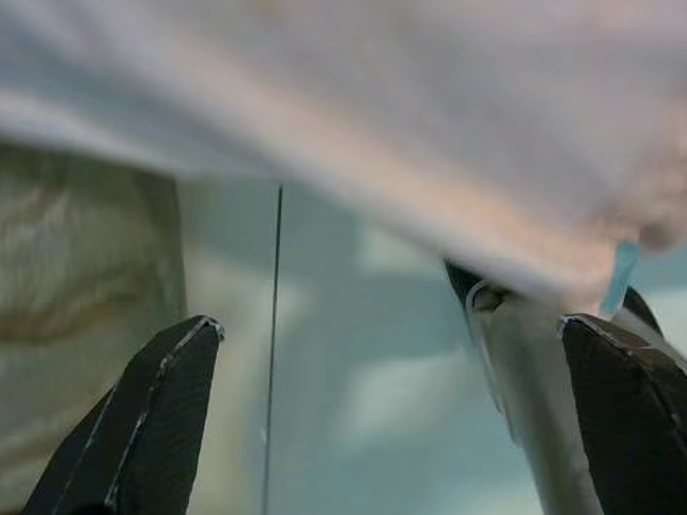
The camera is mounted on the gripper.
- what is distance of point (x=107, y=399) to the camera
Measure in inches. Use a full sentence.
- In this image, the depth of point (x=107, y=399) is roughly 3.1 in.
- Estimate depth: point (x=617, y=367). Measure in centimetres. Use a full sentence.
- In camera coordinates, point (x=617, y=367) has a depth of 8.9 cm.
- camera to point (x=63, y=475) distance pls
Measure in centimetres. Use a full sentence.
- The camera sees point (x=63, y=475) at a depth of 7.0 cm.
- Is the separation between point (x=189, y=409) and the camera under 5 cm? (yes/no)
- no
